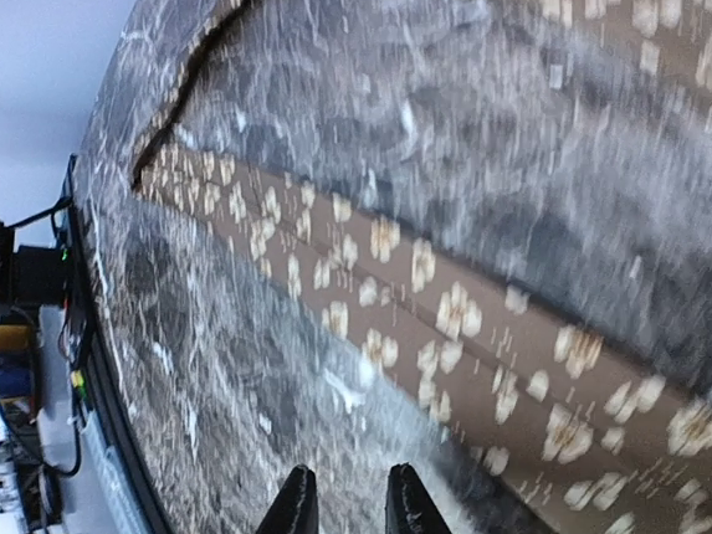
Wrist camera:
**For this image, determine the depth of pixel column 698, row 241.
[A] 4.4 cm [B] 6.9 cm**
[B]

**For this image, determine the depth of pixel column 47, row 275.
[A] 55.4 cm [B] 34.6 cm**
[B]

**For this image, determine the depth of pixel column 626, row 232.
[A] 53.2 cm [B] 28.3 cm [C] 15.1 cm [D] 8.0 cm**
[D]

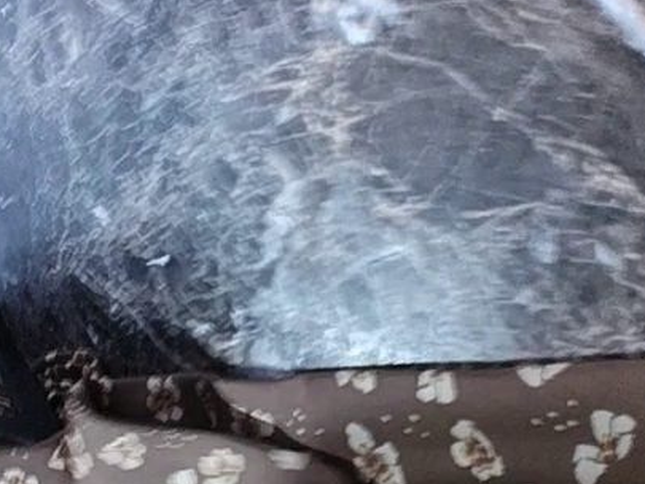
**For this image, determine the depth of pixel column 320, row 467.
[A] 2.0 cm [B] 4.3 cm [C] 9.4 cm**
[C]

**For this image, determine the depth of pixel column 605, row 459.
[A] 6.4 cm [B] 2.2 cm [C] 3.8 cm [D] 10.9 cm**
[A]

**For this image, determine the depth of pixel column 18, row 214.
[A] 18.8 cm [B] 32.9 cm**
[A]

